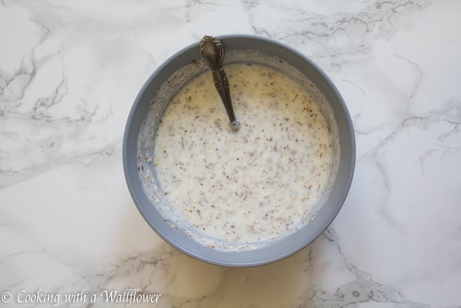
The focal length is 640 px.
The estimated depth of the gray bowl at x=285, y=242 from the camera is 475 mm.
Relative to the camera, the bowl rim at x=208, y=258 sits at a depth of 461 mm.
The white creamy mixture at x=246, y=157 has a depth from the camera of 500 mm.
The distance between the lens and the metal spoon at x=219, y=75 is 476 mm.
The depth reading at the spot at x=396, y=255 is 501 mm.
